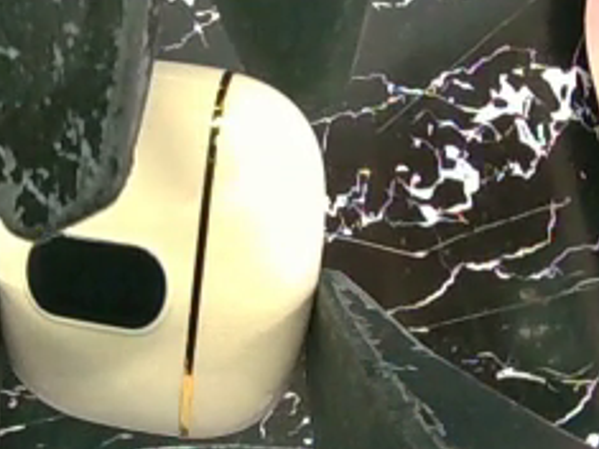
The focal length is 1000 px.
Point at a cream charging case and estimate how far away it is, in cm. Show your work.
Pixel: (161, 317)
Edges: (131, 429), (183, 66)
Apparent size = √((183 - 131)² + (429 - 66)²) = 367 px
Actual size ≈ 5.1 cm
Depth = focal length · actual size / apparent size = 1000 · 5.1 / 367 = 13.9 cm
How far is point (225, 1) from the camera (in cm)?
16.0
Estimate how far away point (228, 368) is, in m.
0.133
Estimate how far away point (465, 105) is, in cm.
47.8
